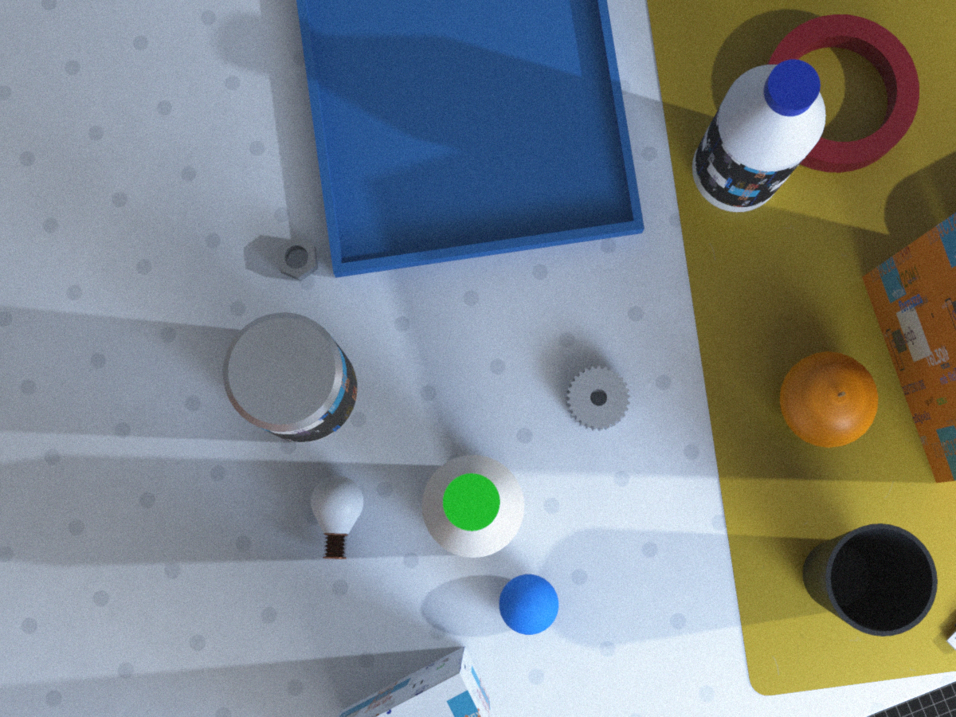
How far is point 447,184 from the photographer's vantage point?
99.1 centimetres

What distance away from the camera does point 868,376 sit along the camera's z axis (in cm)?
92.7

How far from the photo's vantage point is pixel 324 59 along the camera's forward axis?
100.3cm

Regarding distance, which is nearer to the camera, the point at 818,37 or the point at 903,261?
the point at 903,261

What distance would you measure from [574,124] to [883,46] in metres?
0.219

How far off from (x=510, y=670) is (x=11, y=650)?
0.337 m

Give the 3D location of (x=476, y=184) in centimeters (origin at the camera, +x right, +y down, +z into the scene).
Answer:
(-0.1, -12.2, 99.1)

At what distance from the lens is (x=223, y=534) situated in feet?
3.164

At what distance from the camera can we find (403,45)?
3.293ft

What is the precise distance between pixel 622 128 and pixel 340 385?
0.915 feet

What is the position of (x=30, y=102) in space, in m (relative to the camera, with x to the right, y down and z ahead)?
(-0.317, -0.182, 1.003)

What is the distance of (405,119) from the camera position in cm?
99.7

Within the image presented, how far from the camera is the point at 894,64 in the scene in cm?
97.7

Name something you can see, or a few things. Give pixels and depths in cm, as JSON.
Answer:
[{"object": "nut", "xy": [288, 249], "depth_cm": 97.8}, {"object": "ball", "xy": [528, 604], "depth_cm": 91.8}]

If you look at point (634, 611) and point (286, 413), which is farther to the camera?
point (634, 611)

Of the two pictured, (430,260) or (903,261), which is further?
(430,260)

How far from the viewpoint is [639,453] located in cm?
97.0

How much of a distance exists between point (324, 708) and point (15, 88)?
1.593 ft
